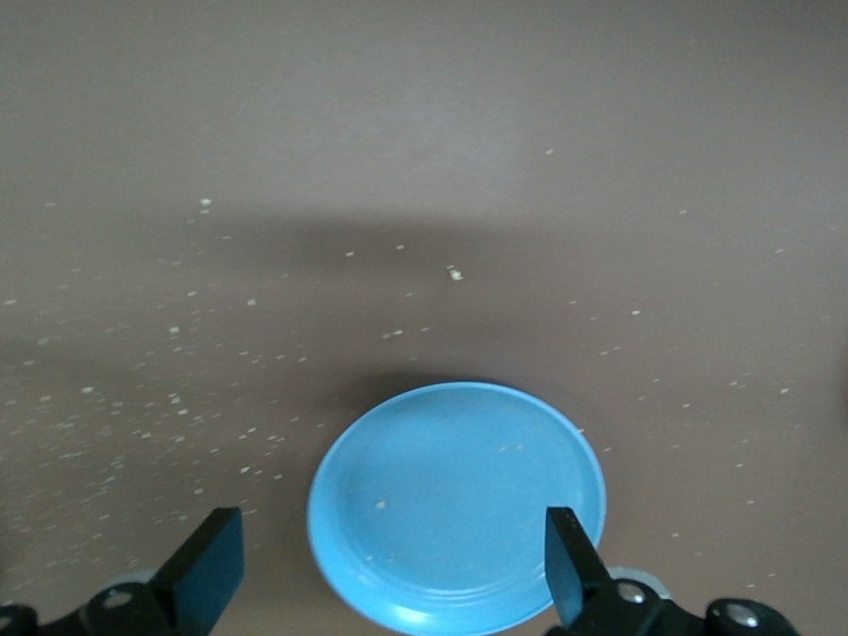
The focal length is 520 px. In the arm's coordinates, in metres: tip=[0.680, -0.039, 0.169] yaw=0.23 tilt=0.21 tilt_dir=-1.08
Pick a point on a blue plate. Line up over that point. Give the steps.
Blue plate: at (431, 496)
Spot straight below the gripper: (396, 342)
Offset right in the image: about 0.019 m
Offset up in the image: about -0.110 m
Image right, in the arm's axes = (cos(yaw), sin(yaw)) = (cos(0.23), sin(0.23)) = (0.974, 0.228)
Image up, in the arm's axes = (-sin(yaw), cos(yaw)) = (-0.228, 0.974)
Move = offset right * image right + offset up * image up = 0.019 * (0.974, 0.228) + (-0.110) * (-0.228, 0.974) = (0.044, -0.103) m
Target = tip + move = (0.680, -0.039) + (0.044, -0.103) = (0.724, -0.142) m
Distance to move = sqrt(0.044^2 + (-0.103)^2) = 0.112 m
Lined up before moving (within 0.02 m)? 0.112 >= 0.02, so no
